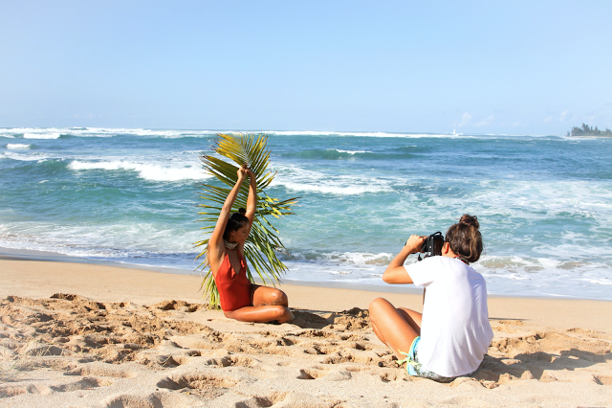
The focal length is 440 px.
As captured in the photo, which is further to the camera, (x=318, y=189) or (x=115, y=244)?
(x=318, y=189)

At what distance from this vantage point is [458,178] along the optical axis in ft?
57.3

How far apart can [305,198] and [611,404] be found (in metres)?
10.5

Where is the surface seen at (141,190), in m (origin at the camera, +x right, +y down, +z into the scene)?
(-5.16, -0.43, 13.68)

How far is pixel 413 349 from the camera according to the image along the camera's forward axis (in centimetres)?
262

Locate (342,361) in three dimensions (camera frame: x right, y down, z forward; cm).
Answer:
(25, 105, 293)

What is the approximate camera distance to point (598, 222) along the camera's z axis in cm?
957

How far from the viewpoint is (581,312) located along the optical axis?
473cm

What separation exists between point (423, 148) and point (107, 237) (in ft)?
101

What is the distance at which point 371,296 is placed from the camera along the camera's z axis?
5266 mm

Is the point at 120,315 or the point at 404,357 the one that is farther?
the point at 120,315

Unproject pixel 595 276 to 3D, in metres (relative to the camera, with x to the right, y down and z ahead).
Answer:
(4.17, 1.04, 6.30)

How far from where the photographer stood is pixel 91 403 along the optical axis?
6.48 feet

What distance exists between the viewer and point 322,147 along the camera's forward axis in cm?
3594

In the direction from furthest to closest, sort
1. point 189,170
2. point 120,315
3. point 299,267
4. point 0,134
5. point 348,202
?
point 0,134 → point 189,170 → point 348,202 → point 299,267 → point 120,315

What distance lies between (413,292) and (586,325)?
192 cm

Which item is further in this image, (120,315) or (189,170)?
(189,170)

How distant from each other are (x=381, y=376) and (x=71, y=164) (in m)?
19.7

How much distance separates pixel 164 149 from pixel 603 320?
29.0 meters

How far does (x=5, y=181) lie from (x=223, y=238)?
14.7 m

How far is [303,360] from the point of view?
290 centimetres

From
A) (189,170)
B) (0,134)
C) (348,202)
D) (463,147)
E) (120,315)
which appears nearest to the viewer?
(120,315)

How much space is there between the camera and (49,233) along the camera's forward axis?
8.39 m
